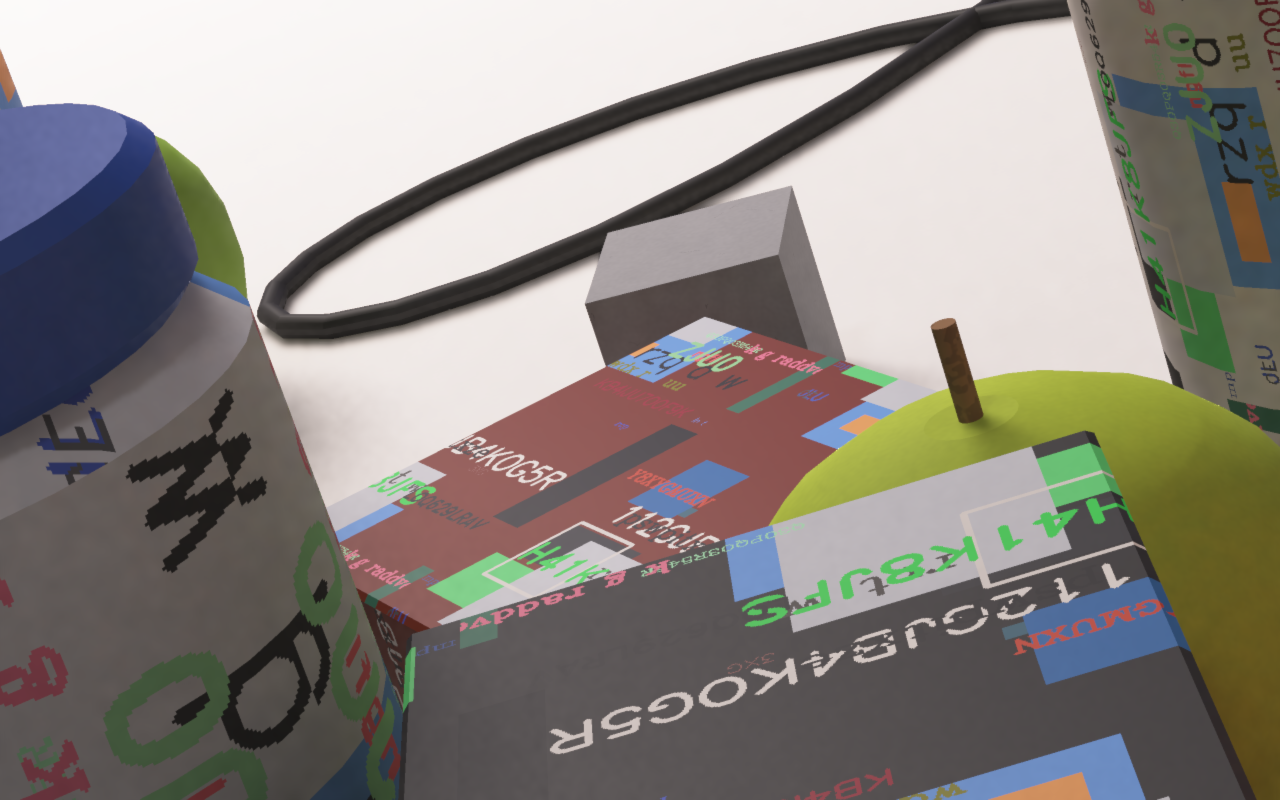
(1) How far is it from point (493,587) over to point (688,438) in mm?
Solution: 39
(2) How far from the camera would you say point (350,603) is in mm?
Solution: 327
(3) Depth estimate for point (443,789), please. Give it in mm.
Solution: 277
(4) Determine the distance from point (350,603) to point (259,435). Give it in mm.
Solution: 22
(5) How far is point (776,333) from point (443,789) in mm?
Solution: 236
